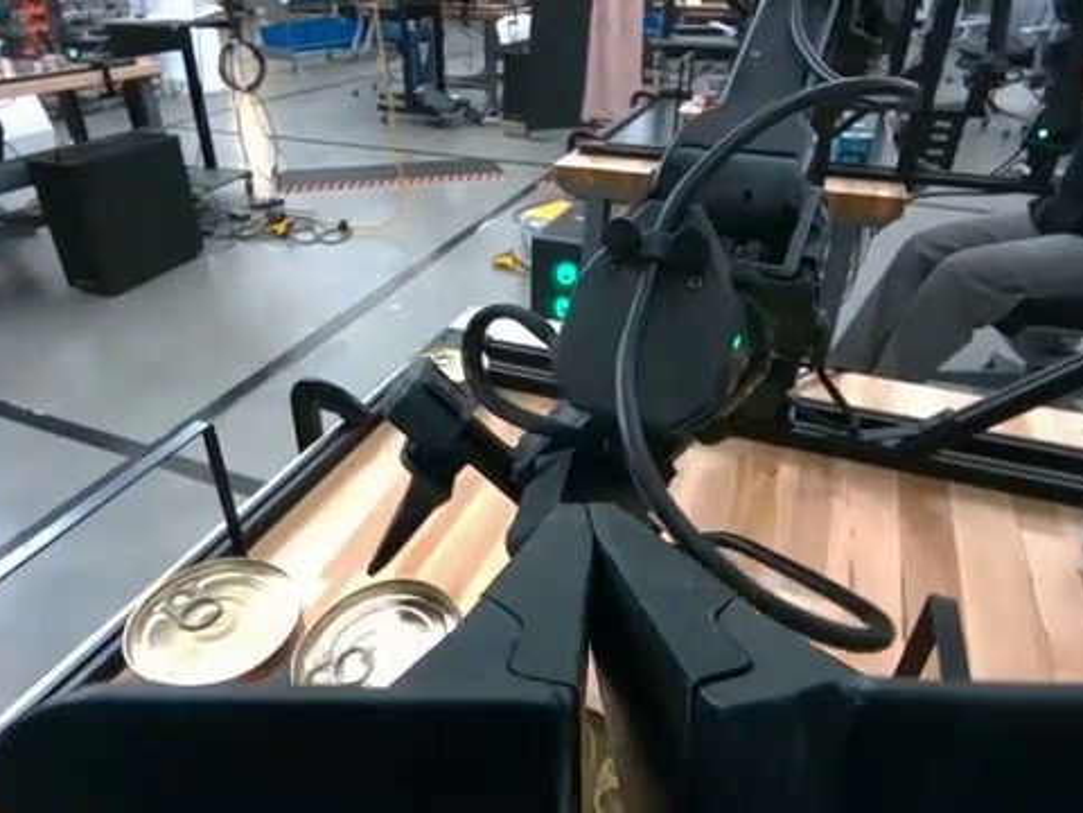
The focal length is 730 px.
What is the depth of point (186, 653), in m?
0.355
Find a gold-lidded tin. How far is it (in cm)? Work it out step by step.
Location: (213, 624)
Opposite edges: (127, 622), (298, 622)
Span in the image = 298 − 127 = 171 px
True span ≈ 8.7 cm
Depth = focal length × true span / span in the image = 730 × 8.7 / 171 = 37.1 cm
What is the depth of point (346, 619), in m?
0.366
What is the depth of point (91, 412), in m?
2.530
